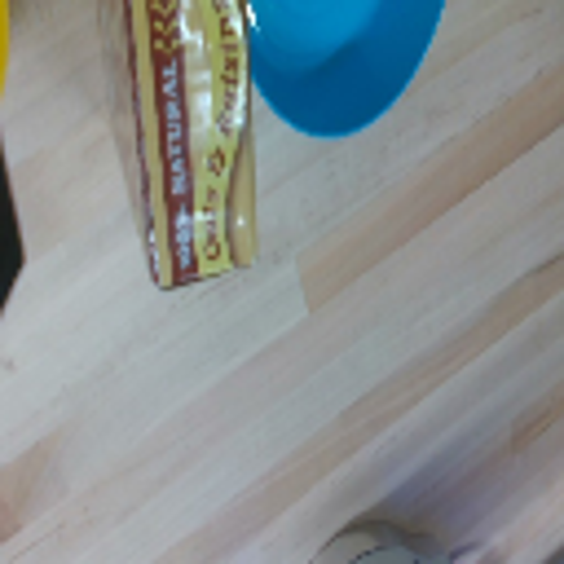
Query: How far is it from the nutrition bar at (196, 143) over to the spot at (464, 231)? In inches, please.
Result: Roughly 10.6 in in a straight line.
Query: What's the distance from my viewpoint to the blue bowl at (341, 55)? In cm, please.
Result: I'd say 30.3 cm.
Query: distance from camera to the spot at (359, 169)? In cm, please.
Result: 33.7 cm, roughly.
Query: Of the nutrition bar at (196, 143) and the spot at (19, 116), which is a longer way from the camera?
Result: Probably the spot at (19, 116).
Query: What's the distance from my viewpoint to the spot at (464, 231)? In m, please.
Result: Maybe 0.386 m.
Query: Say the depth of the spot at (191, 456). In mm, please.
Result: The depth is 363 mm.
